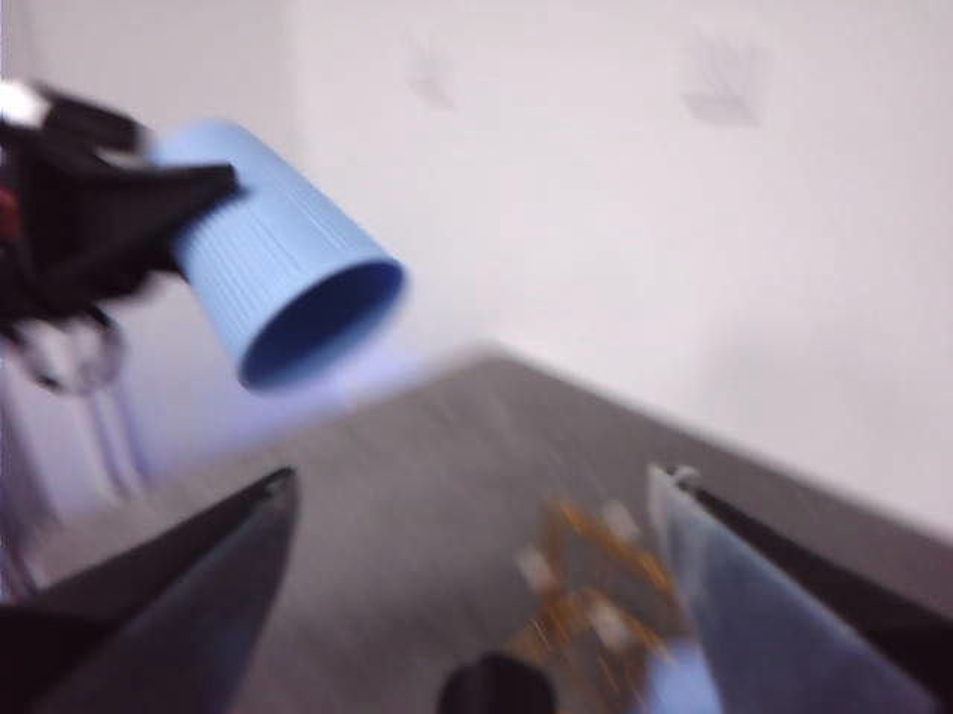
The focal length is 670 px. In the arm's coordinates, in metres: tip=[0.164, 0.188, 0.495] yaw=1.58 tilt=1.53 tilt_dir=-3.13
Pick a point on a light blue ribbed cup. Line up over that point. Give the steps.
Light blue ribbed cup: pixel (292, 283)
Going straight down, the gripper lands at: (490, 680)
Offset right in the image ~ -0.082 m
Offset up in the image ~ 0.161 m
Image right, in the arm's axes = (cos(yaw), sin(yaw)) = (cos(1.58), sin(1.58)) = (-0.009, 1.000)
Image up, in the arm's axes = (-sin(yaw), cos(yaw)) = (-1.000, -0.009)
Move = offset right * image right + offset up * image up = -0.082 * (-0.009, 1.000) + 0.161 * (-1.000, -0.009) = (-0.160, -0.083) m
New position = tip + move = (0.164, 0.188) + (-0.160, -0.083) = (0.004, 0.105) m
Length of the move = sqrt((-0.160)**2 + (-0.083)**2) = 0.180 m
Lined up before moving (within 0.02 m)? 0.180 >= 0.02, so no
